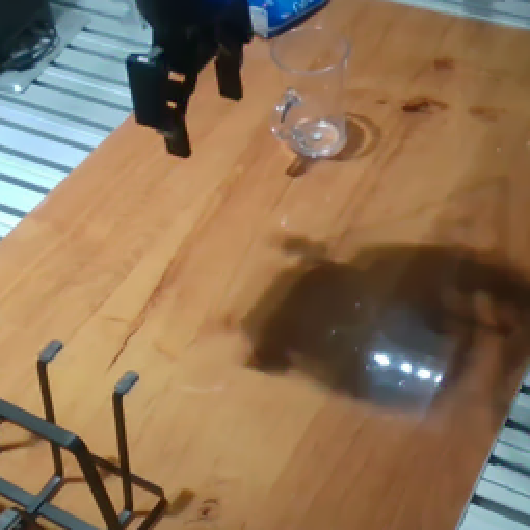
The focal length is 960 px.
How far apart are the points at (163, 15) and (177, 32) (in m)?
0.021
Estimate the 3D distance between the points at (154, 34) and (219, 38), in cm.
6.2
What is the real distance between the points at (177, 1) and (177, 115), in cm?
9.4
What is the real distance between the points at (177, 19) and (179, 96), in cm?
6.6
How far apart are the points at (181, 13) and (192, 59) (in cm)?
4.5
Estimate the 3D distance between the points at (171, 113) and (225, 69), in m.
0.104
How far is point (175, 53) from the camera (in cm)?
74.4
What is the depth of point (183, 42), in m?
0.750
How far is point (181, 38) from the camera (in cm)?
74.6
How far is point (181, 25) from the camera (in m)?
0.727
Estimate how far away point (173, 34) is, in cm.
73.6
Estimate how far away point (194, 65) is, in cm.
76.2
